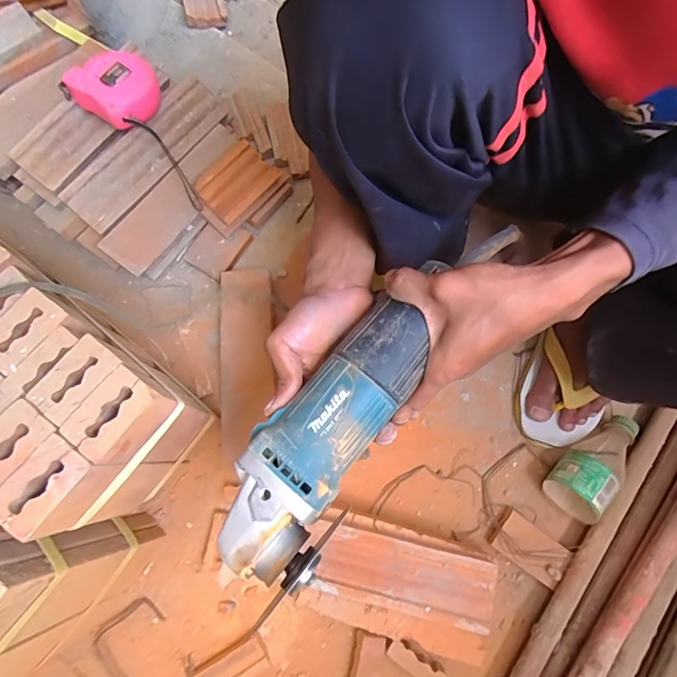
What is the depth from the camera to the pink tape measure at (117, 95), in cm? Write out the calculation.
Edges: (60, 84), (159, 85)
True size across the line of sight ~ 12.0 cm
Apparent size = sqrt((159 - 60)**2 + (85 - 84)**2) = 99 px
Focal length ~ 430 px
Distance from the camera = focal length * true size / apparent size = 430 * 12.0 / 99 = 52.1 cm
